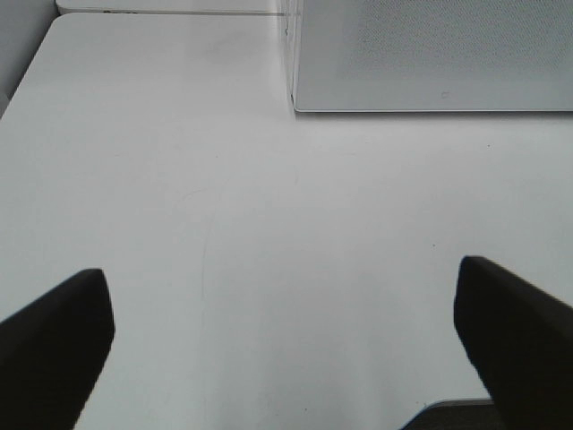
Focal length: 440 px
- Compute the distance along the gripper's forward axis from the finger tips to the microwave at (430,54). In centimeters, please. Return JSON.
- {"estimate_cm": 38.9}
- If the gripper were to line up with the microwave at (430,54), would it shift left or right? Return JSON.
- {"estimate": "right"}
